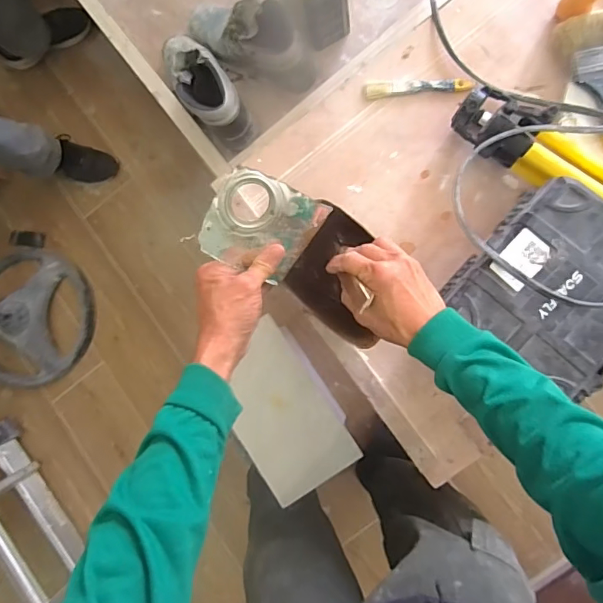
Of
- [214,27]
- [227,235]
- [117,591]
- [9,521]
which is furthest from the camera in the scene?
[9,521]

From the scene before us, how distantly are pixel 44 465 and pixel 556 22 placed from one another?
5.467ft

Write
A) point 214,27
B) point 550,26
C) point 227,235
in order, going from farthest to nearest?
point 214,27 → point 550,26 → point 227,235

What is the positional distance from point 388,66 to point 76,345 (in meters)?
1.169

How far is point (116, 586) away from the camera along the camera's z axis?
0.332m

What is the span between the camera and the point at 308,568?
794 mm

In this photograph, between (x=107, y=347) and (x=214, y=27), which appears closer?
(x=214, y=27)

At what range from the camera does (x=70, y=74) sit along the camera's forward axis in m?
1.435

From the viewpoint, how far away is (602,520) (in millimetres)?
335

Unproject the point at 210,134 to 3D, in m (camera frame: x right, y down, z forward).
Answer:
(-0.193, -0.355, 0.963)

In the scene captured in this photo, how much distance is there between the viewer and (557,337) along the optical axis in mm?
598

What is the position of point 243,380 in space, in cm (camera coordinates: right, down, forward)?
(-12.1, 15.9, 99.6)

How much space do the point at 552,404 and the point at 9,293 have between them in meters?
1.517

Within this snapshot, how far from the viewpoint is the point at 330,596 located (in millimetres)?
714

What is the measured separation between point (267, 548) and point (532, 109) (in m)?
0.840

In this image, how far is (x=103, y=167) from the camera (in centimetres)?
139.4

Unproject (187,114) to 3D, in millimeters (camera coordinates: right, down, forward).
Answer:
(-237, -393, 950)

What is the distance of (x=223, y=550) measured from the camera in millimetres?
1389

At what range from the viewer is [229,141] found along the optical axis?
0.926m

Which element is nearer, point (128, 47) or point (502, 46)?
point (502, 46)

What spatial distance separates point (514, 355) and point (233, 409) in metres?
0.260

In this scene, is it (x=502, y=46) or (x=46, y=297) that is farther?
(x=46, y=297)

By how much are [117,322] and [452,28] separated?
3.841ft
